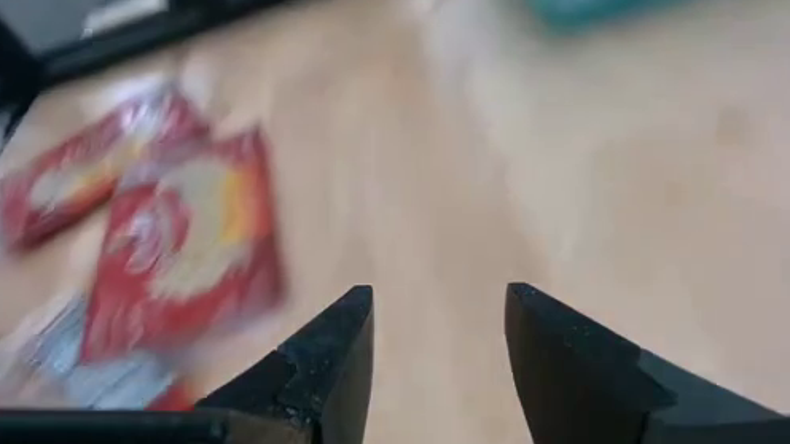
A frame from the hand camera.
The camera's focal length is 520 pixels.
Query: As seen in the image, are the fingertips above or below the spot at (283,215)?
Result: below
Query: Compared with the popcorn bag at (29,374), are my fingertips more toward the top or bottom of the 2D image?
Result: top
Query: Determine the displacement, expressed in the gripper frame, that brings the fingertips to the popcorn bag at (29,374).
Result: 19.1 cm to the left, then 10.9 cm down, then 11.5 cm forward
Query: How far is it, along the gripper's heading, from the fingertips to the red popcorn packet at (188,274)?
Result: 14.7 cm
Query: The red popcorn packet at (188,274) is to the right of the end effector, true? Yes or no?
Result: no
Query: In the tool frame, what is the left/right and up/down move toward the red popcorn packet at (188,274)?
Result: 11.6 cm to the left, then 6.8 cm down
